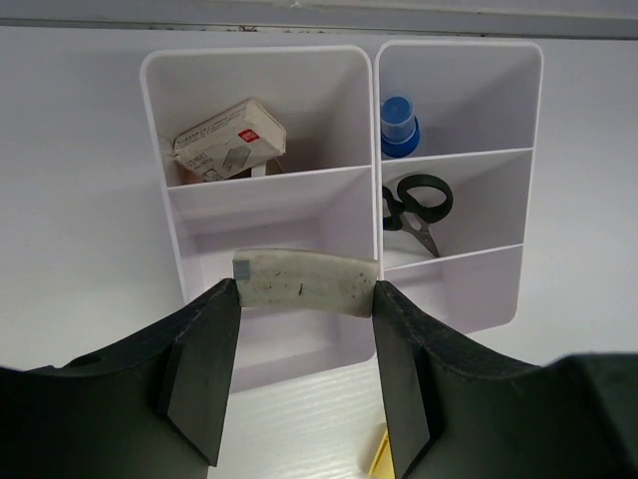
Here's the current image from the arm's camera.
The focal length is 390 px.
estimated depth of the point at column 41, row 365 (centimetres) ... 23.6
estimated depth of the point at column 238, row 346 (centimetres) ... 26.6
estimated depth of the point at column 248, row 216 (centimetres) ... 23.2
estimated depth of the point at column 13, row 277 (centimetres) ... 24.0
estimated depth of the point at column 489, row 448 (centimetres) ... 5.3
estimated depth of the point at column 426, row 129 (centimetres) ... 26.8
